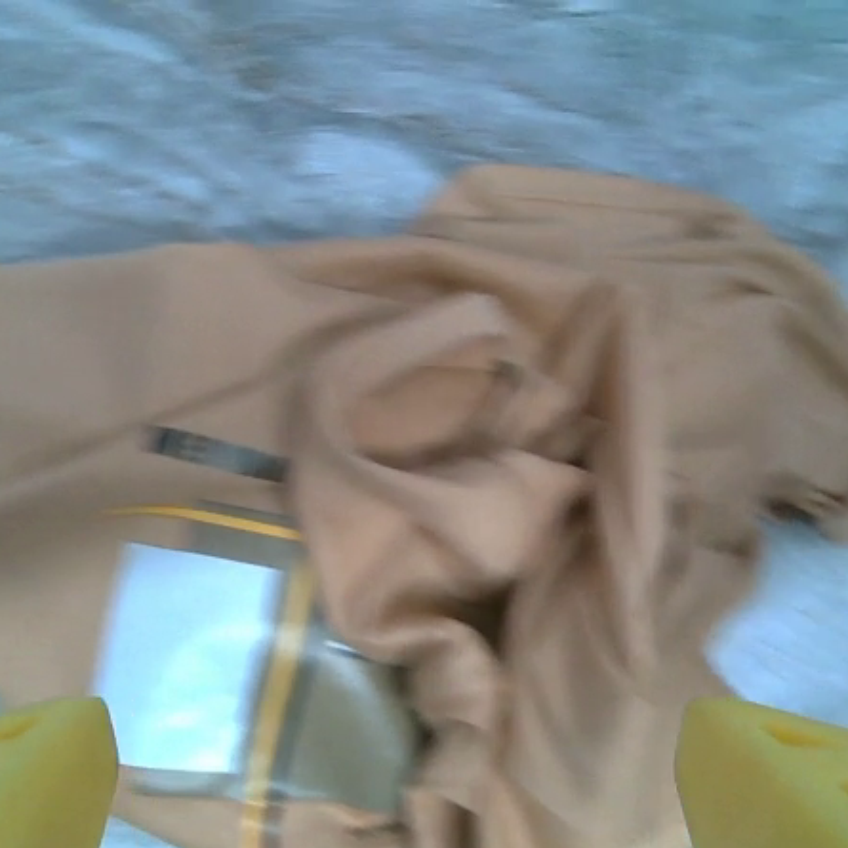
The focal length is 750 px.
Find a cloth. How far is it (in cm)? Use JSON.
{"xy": [542, 404], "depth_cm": 24.3}
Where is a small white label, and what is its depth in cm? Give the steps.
Location: (191, 620)
Edges: (160, 768), (203, 555)
Size in the image = sqrt((203 - 160)^2 + (768 - 555)^2) = 217 px
Real size ≈ 6.2 cm
Distance = focal length * real size / size in the image = 750 * 6.2 / 217 = 21.4 cm
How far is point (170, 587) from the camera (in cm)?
21.0
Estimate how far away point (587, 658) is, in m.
0.226
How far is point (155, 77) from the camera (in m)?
0.275
